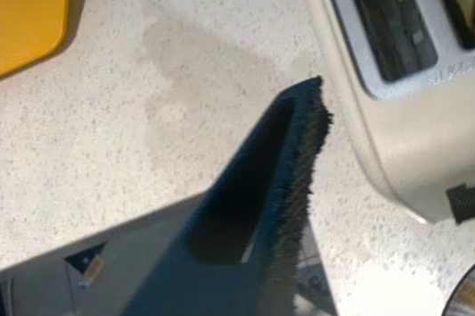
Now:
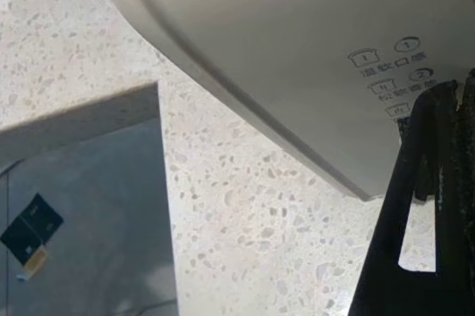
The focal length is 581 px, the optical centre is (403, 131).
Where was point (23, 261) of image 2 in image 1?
[82, 270]
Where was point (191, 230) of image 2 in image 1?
[329, 242]
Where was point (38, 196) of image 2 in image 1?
hidden
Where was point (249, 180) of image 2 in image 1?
[357, 211]
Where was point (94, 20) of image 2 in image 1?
[243, 122]
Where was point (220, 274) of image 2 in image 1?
[349, 264]
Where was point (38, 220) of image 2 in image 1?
hidden
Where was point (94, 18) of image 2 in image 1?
[243, 121]
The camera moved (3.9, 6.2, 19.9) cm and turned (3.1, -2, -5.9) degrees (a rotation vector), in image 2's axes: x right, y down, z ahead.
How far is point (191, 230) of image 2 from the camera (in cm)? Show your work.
In image 1: (329, 242)
Lens distortion: small
Corrected for the turn = (329, 242) rotated by (-3.1, 2, 5.9) degrees = (336, 267)
Shift in x = 336 - 191 = 145 px
Pixels from centre = 336 - 403 = -67 px
Depth = (focal length × move right - pixels from centre × move ahead) / shift = (581 × 3.9 - (-67) × 19.9) / 145 = (2265.9 - (-1333.3)) / 145 = 3599.2 / 145 = 24.8 cm
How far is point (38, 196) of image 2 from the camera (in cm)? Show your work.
In image 1: hidden, so can't triangulate
Estimated depth ≈ 128.7 cm
